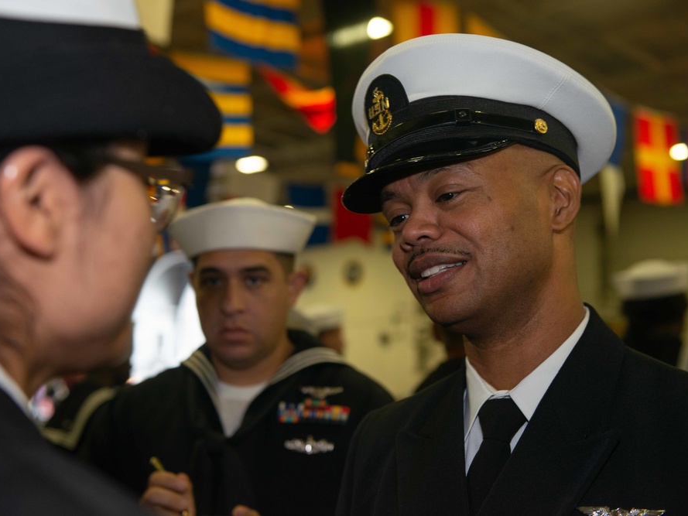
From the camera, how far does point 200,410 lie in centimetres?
251

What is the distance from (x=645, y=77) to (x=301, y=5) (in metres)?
4.37

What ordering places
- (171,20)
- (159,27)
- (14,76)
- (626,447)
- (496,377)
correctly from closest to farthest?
(14,76) < (626,447) < (496,377) < (159,27) < (171,20)

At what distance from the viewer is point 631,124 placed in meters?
7.00

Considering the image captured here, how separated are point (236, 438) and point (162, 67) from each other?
181cm

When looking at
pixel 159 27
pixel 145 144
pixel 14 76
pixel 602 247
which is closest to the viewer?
pixel 14 76

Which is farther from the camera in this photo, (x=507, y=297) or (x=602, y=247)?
(x=602, y=247)

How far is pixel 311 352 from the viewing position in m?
2.67

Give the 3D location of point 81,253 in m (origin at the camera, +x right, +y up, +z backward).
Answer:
(-0.30, 0.01, -0.78)

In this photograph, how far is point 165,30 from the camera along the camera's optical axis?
2.71 metres

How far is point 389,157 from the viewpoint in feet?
4.93

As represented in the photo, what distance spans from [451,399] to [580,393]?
0.34 meters

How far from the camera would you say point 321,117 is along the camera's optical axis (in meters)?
6.14

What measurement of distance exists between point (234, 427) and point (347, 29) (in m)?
2.50

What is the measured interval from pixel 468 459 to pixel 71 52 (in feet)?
3.82

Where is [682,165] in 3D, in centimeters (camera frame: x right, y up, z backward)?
(386, 106, -783)

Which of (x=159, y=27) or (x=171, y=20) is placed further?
(x=171, y=20)

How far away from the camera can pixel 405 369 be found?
45.4 feet

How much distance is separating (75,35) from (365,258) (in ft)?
43.1

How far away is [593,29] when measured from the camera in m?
6.69

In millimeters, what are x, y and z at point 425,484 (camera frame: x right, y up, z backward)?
(176, -493, -1478)

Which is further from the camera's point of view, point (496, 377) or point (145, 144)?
point (496, 377)

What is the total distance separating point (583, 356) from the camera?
142 centimetres
